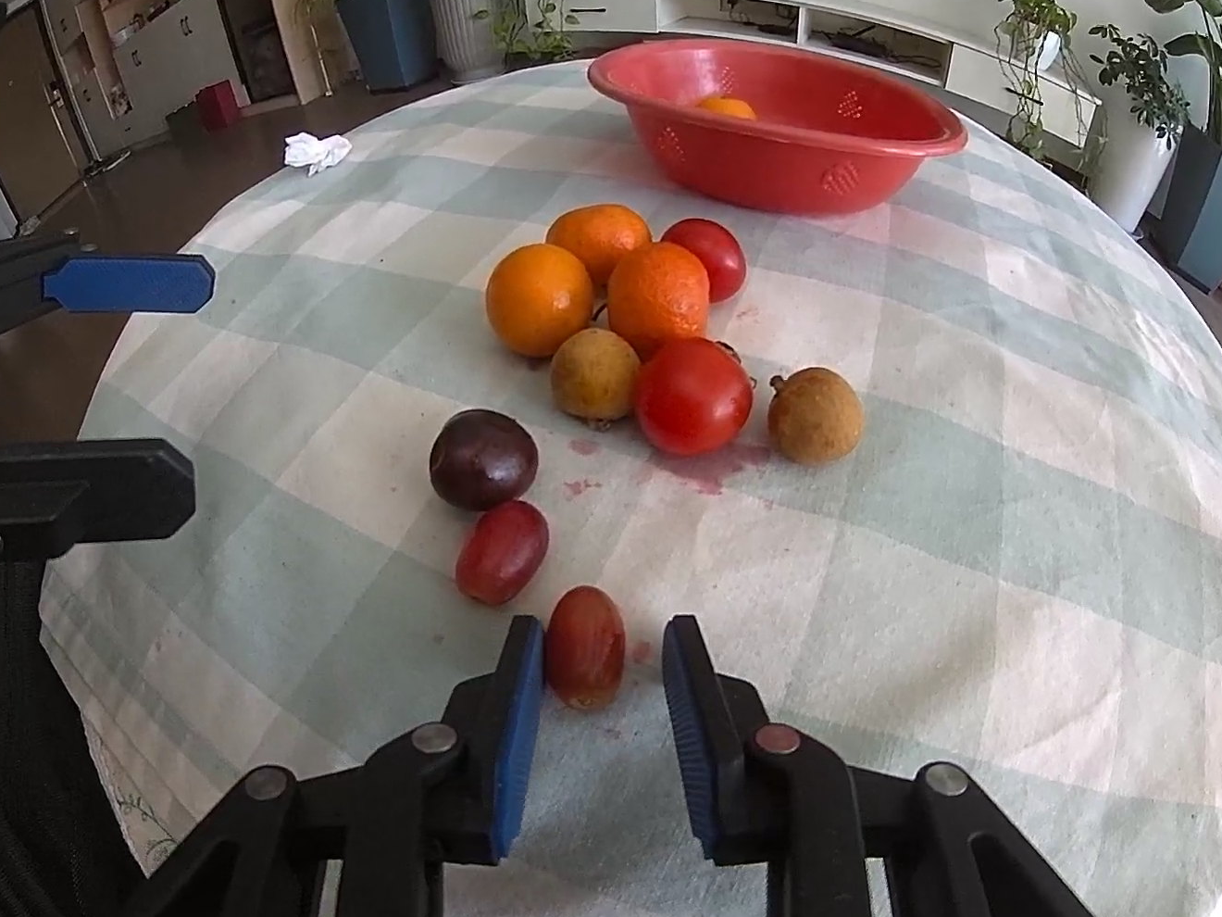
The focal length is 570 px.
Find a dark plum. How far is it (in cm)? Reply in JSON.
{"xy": [482, 459], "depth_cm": 14.0}
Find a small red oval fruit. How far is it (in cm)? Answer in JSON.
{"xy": [585, 646], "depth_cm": 11.8}
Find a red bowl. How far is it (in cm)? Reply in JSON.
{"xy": [785, 161], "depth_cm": 19.3}
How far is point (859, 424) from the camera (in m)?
0.14
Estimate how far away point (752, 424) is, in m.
0.17
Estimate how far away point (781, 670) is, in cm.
12.4
